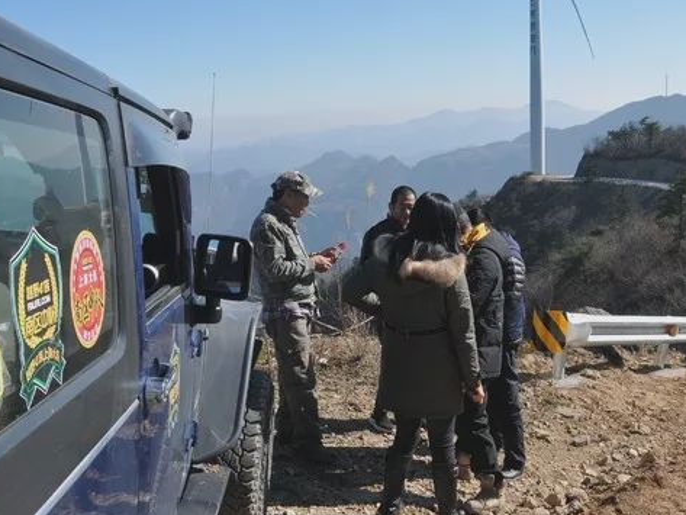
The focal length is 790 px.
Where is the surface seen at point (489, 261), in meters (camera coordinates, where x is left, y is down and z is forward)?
(-0.82, 0.02, 4.41)

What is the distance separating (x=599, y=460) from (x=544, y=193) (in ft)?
192

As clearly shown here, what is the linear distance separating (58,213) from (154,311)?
2.57 ft

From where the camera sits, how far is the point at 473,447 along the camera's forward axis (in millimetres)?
4609

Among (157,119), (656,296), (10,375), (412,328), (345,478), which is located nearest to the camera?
(10,375)

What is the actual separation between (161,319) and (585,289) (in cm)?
4313

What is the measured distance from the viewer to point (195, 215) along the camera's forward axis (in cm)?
353

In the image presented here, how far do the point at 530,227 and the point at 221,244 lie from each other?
190ft

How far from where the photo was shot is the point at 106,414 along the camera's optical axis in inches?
75.4

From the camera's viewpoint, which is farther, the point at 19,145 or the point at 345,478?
the point at 345,478

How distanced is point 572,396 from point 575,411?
13.0 inches

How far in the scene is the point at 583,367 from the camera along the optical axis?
7.80 m

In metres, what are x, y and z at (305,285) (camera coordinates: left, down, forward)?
(0.22, 0.16, 4.68)

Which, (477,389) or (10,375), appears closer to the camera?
(10,375)

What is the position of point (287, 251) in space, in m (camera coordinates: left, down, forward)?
(0.32, -0.03, 4.57)

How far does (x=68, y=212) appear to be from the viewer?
1820 millimetres

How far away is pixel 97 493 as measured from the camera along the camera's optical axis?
181 centimetres

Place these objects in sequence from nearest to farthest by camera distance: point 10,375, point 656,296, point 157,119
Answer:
1. point 10,375
2. point 157,119
3. point 656,296

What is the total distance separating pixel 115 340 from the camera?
208 centimetres

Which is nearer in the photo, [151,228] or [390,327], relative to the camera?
[151,228]

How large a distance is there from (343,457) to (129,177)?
3310 mm

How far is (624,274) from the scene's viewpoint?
4208cm

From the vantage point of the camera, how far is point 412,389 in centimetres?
388
